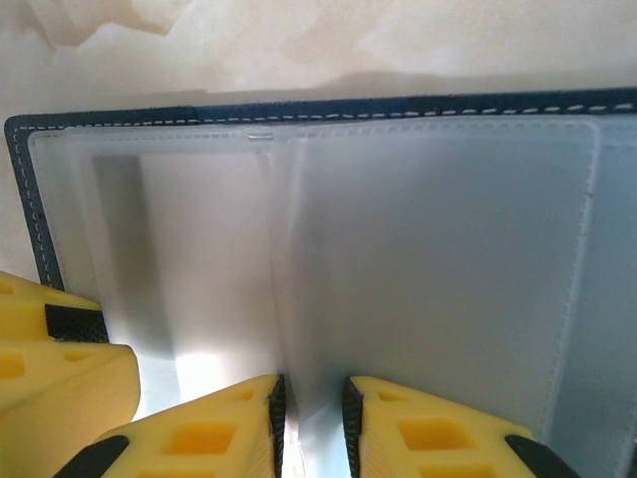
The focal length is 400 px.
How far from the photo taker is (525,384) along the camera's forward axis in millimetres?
77

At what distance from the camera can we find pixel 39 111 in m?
0.105

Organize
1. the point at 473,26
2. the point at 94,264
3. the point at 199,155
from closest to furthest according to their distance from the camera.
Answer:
the point at 473,26
the point at 199,155
the point at 94,264

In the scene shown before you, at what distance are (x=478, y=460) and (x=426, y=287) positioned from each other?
30 mm

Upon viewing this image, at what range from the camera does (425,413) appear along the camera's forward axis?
7.1cm

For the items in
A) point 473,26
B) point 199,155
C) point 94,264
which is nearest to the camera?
point 473,26

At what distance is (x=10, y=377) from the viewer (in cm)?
6.8

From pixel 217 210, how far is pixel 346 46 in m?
0.043

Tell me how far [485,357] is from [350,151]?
0.156 feet

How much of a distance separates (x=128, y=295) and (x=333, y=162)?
6.8cm

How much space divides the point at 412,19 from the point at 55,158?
0.094 metres

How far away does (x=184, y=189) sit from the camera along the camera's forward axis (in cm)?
9.1

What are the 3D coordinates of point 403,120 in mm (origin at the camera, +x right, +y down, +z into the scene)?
(15, -21, 72)

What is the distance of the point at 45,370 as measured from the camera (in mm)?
67

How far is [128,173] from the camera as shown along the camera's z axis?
0.096 m

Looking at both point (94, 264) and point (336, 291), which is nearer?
point (336, 291)

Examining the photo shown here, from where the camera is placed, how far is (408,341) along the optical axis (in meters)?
0.082

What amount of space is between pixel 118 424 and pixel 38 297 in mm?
39

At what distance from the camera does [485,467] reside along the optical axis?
0.057 metres

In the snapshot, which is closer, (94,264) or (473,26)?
(473,26)

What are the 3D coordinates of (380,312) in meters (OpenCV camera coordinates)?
(0.013, 0.015, 0.082)

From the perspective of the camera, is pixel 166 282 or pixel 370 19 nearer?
pixel 370 19

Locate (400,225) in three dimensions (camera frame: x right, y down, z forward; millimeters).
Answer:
(15, -3, 76)
